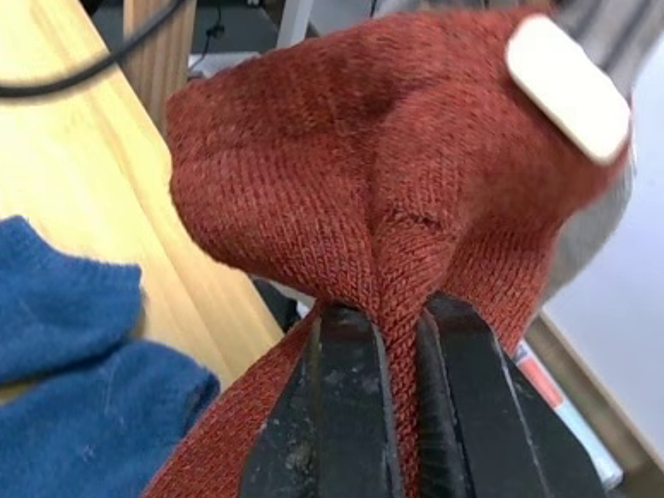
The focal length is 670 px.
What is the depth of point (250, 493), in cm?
6.3
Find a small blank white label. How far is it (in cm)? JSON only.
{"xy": [567, 86], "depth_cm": 10.4}
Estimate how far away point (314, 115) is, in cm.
10.4
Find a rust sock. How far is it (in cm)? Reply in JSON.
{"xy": [384, 190], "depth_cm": 9.5}
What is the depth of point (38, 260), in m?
0.308
